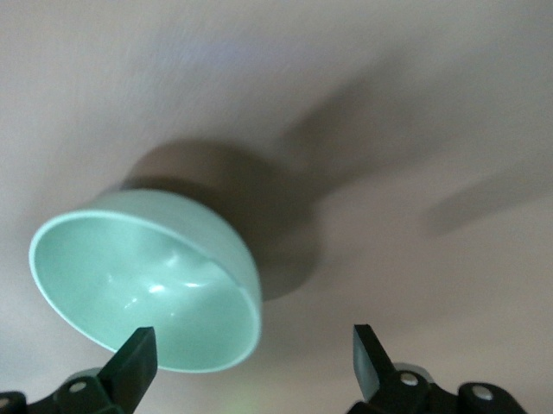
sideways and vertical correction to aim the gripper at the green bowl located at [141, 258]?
Left 87 mm, up 15 mm
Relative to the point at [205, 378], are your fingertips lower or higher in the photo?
Higher
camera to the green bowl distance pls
239 mm
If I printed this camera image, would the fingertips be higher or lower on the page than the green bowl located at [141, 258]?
Lower
